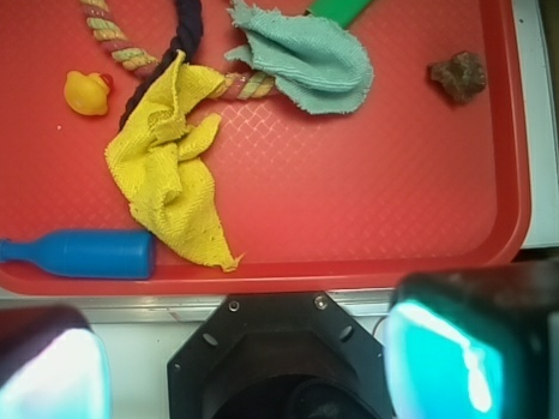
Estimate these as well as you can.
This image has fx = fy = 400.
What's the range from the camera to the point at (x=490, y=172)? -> The camera is 30 centimeters from the point at (x=490, y=172).
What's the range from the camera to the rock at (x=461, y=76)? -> The camera is 29 centimeters from the rock at (x=461, y=76).
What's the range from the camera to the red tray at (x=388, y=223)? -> The camera is 29 centimeters from the red tray at (x=388, y=223).
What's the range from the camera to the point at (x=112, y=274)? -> The camera is 25 centimeters from the point at (x=112, y=274).
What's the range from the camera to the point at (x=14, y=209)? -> The camera is 26 centimeters from the point at (x=14, y=209).
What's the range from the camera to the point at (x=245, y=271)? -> The camera is 27 centimeters from the point at (x=245, y=271).
